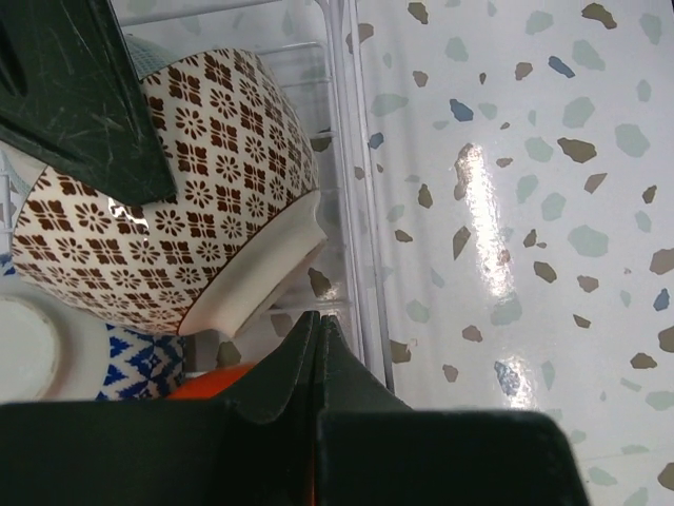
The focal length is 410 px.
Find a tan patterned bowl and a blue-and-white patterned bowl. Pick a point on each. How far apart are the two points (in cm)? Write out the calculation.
Tan patterned bowl: at (197, 260), depth ≈ 12.0 cm
Blue-and-white patterned bowl: at (103, 361), depth ≈ 16.0 cm
Offset in the image plane ≈ 6.5 cm
Depth offset = 16.0 − 12.0 = 4.0 cm
Distance = √(offset in the image plane² + depth offset²) = √(6.5² + 4.0²) = 7.6 cm
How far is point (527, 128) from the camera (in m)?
0.223
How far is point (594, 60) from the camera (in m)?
0.220
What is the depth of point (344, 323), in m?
0.231
